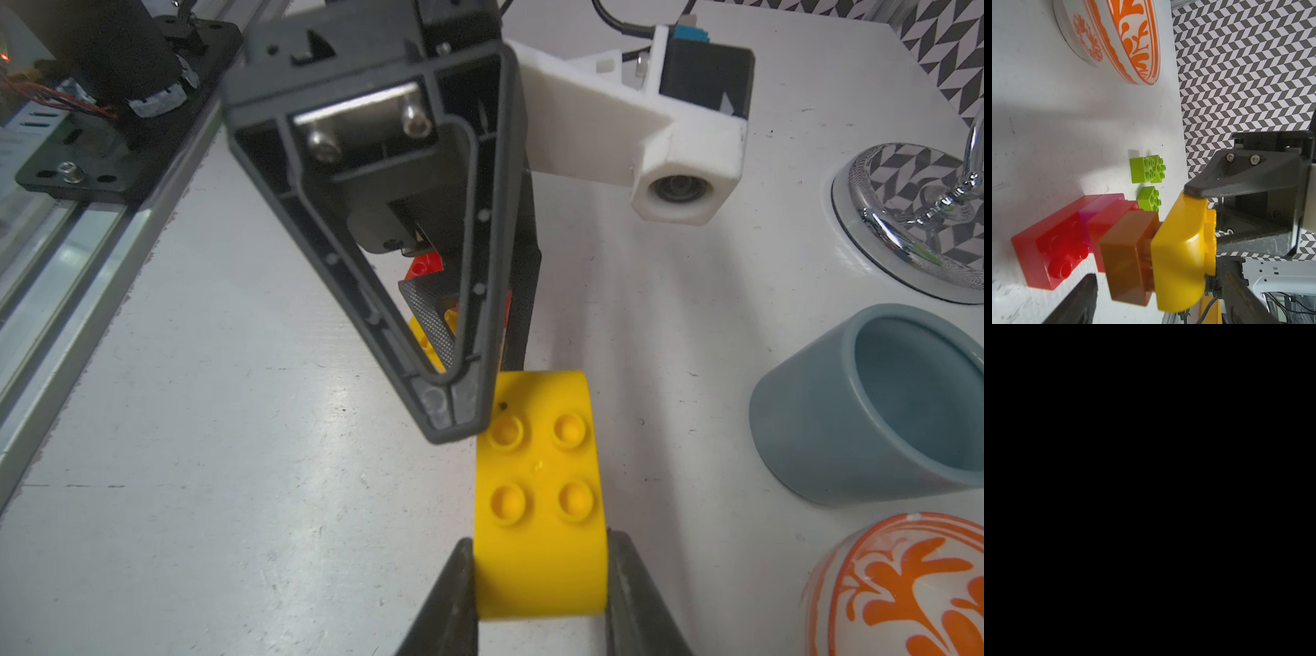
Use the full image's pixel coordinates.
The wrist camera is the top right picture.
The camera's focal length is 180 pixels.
What lateral correction lines the TCP up with the brown brick at pixel (1126, 264)? Tell me briefly. Just about 0.012 m to the left.
Check the wrist cam and decide if the hand goes up or down to aim at the brown brick at pixel (1126, 264). Tell me briefly. Up, as the camera sees it.
